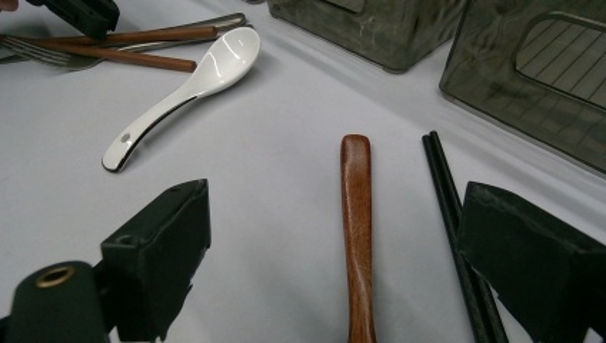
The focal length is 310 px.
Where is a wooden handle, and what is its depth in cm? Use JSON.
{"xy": [358, 207], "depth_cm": 14.3}
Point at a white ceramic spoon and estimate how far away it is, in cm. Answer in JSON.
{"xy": [193, 79], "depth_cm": 21.1}
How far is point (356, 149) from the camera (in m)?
0.165
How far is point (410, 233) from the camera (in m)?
0.139
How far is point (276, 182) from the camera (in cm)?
16.4
